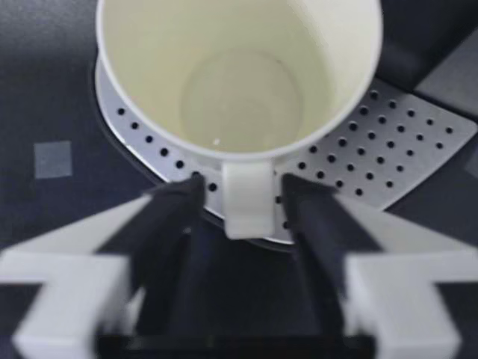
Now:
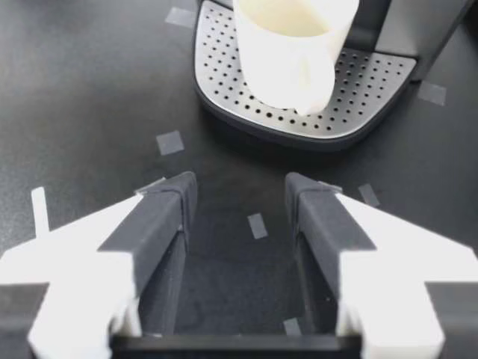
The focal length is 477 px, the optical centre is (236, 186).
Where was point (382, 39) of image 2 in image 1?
[431, 81]
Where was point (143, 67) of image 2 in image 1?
[41, 12]
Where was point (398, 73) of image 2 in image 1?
[439, 144]
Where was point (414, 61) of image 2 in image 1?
[474, 128]
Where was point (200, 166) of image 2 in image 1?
[88, 211]
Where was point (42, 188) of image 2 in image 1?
out of view
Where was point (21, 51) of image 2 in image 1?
out of view
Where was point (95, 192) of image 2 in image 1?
out of view
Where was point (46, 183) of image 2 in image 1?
out of view
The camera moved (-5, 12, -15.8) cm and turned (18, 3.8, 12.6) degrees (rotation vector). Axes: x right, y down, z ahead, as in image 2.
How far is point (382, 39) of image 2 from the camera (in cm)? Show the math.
Same point in image 1: (431, 81)
Lens distortion: small
Corrected for the turn = (431, 81) rotated by (-18, -3.8, -12.6) degrees = (380, 198)
Parallax in y = 198 - 39 = 159 px
Pixels from centre = 198 - 186 = 12 px
Depth = (focal length × move down - pixels from centre × move ahead) / parallax = (477 × 12 - 12 × (-15.8)) / 159 = (5724 - (-189.6)) / 159 = 5913.6 / 159 = 37.2 cm
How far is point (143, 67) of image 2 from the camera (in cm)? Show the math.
Same point in image 1: (41, 12)
Lens distortion: small
Corrected for the turn = (41, 12) rotated by (-18, -3.8, -12.6) degrees = (-3, 213)
Parallax in x = -3 - 143 = -146 px
Pixels from centre = -3 - 236 = -239 px
Depth = (focal length × move right - pixels from centre × move ahead) / parallax = (477 × (-5) - (-239) × (-15.8)) / (-146) = (-2385 - 3776.2) / (-146) = -6161.2 / (-146) = 42.2 cm
